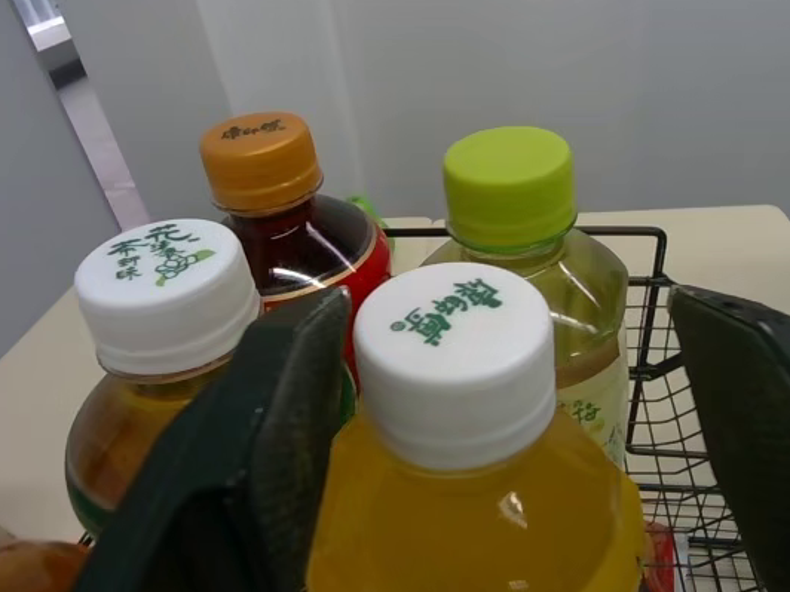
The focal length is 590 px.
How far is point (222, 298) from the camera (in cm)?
10.1
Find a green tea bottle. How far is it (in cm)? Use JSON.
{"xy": [510, 174], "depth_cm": 11.8}
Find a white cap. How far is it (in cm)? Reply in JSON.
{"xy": [453, 343], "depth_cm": 7.9}
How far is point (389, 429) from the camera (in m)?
0.082
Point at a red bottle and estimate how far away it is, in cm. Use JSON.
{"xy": [308, 241], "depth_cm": 16.0}
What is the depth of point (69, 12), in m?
0.685
